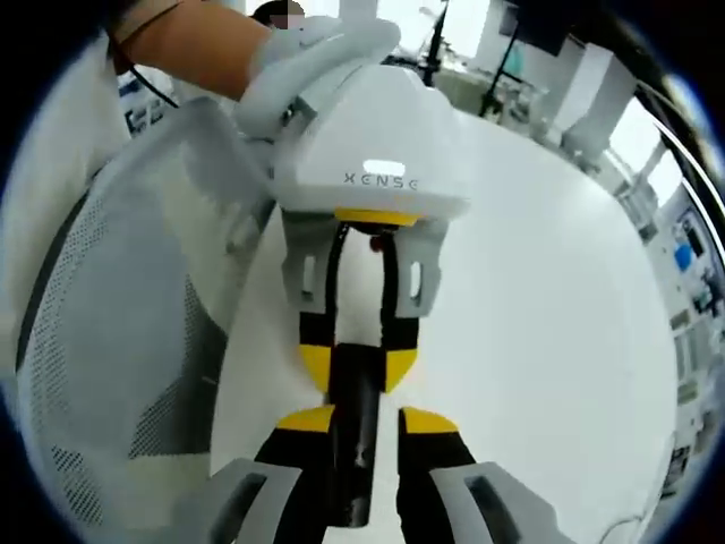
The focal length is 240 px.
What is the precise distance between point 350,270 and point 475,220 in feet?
0.611

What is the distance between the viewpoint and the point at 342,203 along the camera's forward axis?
0.205 feet

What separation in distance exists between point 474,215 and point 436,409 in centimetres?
24.7

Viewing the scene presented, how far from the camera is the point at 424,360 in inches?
8.02

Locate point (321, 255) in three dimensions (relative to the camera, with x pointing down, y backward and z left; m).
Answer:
(-0.019, -0.131, 0.024)

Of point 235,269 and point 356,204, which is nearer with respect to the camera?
point 356,204

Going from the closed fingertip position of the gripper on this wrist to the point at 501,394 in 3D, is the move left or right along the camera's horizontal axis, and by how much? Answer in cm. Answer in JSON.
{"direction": "right", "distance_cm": 12.4}

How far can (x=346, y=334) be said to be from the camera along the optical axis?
0.676ft

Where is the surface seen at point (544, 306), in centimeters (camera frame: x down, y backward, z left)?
(2.1, -24.2, -22.8)

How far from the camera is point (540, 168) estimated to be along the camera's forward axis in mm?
417

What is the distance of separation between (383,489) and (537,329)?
0.779ft

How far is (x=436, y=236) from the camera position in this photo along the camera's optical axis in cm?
12.8

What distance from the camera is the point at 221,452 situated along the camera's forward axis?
0.481 ft

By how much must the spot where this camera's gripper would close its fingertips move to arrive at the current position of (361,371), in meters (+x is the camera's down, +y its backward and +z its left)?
(0.006, -0.048, 0.013)

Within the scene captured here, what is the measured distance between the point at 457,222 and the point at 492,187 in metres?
0.135

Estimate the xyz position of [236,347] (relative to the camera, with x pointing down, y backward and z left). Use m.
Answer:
(0.051, -0.189, 0.115)

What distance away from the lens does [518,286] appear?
0.821 feet

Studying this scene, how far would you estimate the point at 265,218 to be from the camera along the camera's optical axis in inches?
10.70

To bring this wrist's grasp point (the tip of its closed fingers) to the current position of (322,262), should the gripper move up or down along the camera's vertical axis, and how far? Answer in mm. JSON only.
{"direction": "up", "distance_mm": 71}

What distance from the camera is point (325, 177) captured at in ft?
0.184

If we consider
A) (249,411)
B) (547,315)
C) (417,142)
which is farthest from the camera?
(547,315)

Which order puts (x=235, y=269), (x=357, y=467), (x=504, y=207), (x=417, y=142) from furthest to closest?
(x=235, y=269)
(x=504, y=207)
(x=357, y=467)
(x=417, y=142)

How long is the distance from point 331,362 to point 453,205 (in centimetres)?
13.8

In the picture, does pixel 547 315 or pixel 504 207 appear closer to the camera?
pixel 547 315

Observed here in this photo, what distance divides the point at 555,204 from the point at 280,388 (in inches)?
21.86

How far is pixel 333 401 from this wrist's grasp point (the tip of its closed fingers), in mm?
63

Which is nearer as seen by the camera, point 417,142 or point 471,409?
point 417,142
